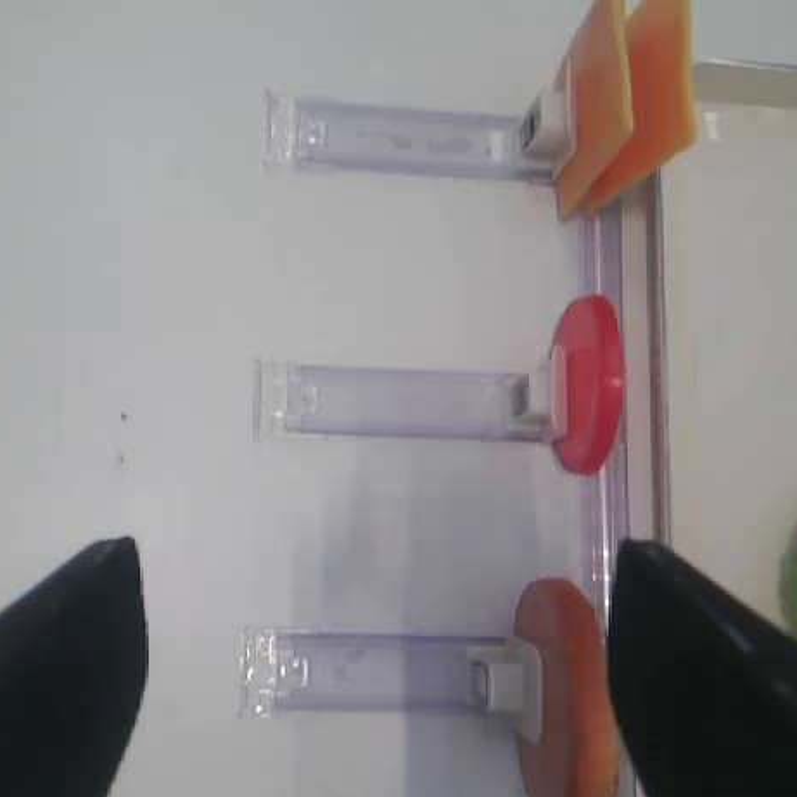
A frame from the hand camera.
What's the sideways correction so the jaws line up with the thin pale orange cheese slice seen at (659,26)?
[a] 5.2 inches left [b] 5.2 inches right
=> b
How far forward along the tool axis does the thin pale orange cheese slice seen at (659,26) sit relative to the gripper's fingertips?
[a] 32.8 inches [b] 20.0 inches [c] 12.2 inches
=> c
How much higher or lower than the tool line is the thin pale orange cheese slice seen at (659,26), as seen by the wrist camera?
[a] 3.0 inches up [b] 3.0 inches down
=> a
